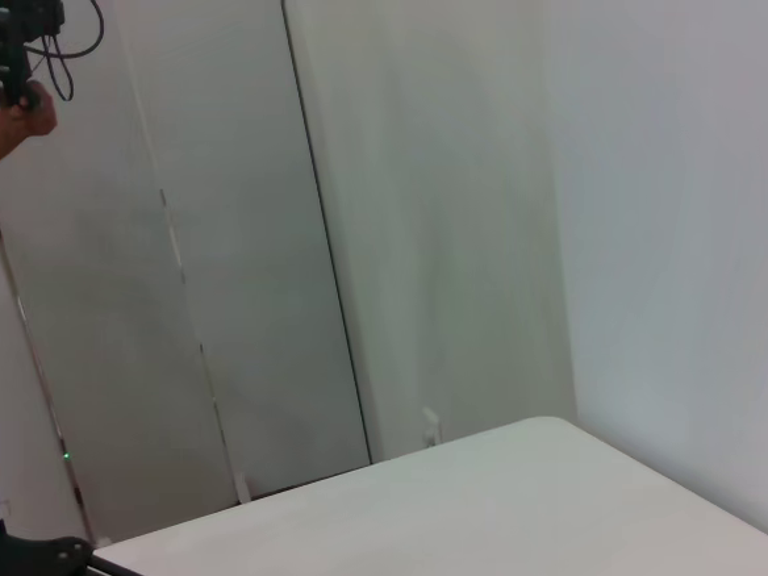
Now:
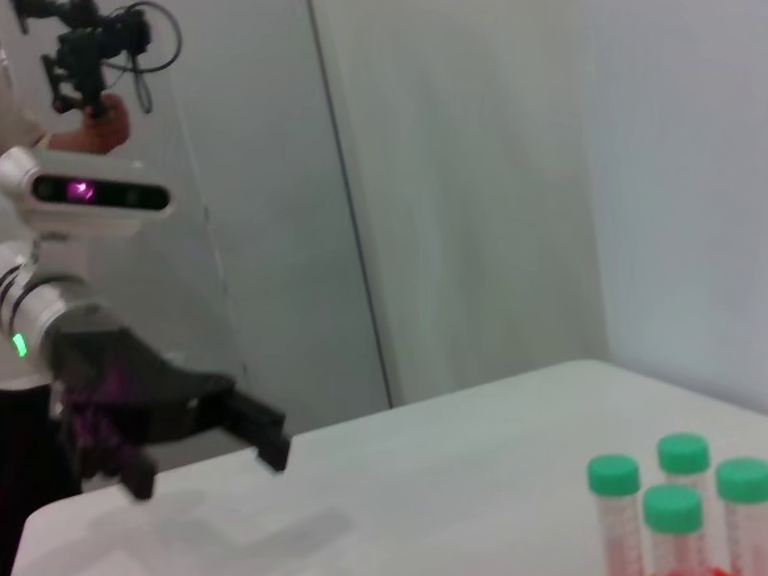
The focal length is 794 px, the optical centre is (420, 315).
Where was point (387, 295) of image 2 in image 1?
[355, 293]
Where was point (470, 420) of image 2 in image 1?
[409, 503]
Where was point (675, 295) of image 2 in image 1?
[652, 366]
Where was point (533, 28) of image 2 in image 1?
[506, 29]
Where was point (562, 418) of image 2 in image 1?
[514, 510]
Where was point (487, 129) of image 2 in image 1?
[456, 136]
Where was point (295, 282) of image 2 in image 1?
[259, 274]
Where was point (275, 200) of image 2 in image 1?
[238, 186]
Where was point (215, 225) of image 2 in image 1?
[172, 212]
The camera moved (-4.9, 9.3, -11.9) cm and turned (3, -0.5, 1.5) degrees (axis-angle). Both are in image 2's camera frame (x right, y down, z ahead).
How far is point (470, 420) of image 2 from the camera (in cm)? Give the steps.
Same point in image 1: (409, 503)
Lens distortion: small
Without the rotation = (409, 503) rotated by (-3, 0.5, -1.5) degrees = (421, 548)
Disparity in y = 548 - 420 = 128 px
Pixels from centre = 548 - 315 = 233 px
Depth = (focal length × move down - pixels from centre × move ahead) / disparity = (794 × 9.3 - 233 × (-11.9)) / 128 = (7384.2 - (-2772.7)) / 128 = 10156.9 / 128 = 79.4 cm
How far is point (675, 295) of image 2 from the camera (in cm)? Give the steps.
Same point in image 1: (652, 366)
Lens distortion: small
Without the rotation = (652, 366) rotated by (-3, 0.5, -1.5) degrees = (662, 402)
Disparity in y = 402 - 295 = 107 px
Pixels from centre = 402 - 315 = 87 px
Depth = (focal length × move down - pixels from centre × move ahead) / disparity = (794 × 9.3 - 87 × (-11.9)) / 107 = (7384.2 - (-1035.3)) / 107 = 8419.5 / 107 = 78.7 cm
